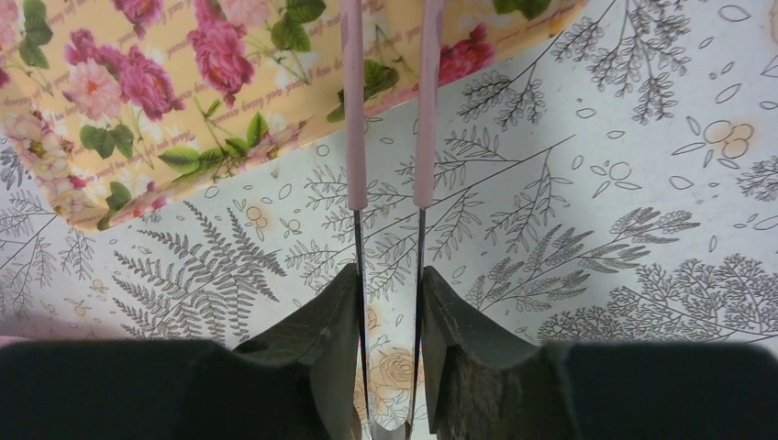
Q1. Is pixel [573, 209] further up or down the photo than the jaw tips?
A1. up

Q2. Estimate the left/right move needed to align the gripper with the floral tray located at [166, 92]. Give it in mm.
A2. left 113 mm

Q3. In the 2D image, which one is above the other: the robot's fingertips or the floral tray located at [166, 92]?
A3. the floral tray located at [166, 92]

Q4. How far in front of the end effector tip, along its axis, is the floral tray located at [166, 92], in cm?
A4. 9.7 cm

